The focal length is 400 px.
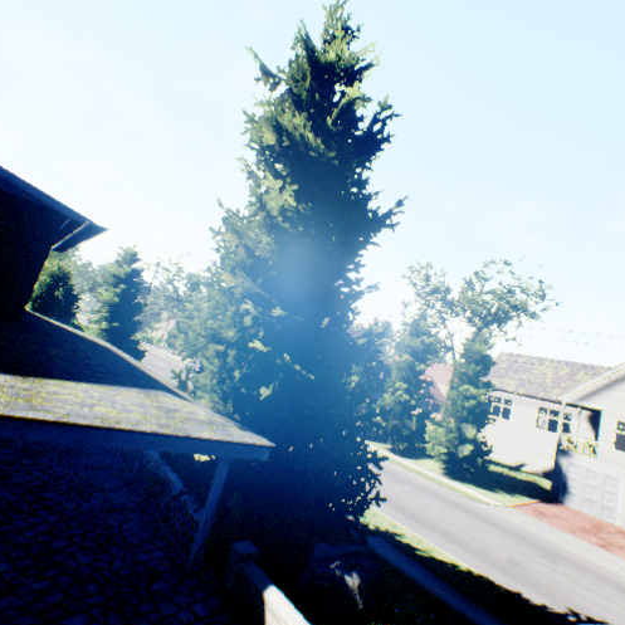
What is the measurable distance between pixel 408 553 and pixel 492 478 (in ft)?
62.6

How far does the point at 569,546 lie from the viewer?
19.2 m

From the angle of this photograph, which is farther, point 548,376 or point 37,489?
point 548,376

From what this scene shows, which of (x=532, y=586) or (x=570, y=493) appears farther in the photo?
(x=570, y=493)

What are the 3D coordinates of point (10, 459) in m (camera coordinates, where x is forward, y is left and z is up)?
(12.66, 8.76, -4.22)

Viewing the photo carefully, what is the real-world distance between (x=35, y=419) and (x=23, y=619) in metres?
3.06

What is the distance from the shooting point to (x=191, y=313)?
74.7 m

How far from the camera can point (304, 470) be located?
10.8 metres

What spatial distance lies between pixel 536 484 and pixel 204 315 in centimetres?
5819

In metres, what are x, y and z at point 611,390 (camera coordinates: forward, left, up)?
(26.64, -20.34, -5.20)

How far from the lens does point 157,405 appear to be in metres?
9.06

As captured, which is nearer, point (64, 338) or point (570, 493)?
point (64, 338)

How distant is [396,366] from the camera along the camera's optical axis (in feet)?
114

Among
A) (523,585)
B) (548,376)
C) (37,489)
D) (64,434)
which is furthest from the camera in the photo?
(548,376)

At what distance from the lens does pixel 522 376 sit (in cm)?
3816

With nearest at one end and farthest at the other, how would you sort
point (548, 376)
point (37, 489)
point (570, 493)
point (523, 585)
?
point (37, 489) → point (523, 585) → point (570, 493) → point (548, 376)

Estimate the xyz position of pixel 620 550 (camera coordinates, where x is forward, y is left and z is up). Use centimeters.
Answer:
(2086, -1592, -1214)

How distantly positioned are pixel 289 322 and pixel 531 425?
1287 inches

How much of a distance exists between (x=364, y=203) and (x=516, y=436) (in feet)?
107

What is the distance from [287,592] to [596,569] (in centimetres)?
1516

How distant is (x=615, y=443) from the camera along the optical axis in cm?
2820

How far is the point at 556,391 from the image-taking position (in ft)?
113

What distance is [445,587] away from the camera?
453 inches
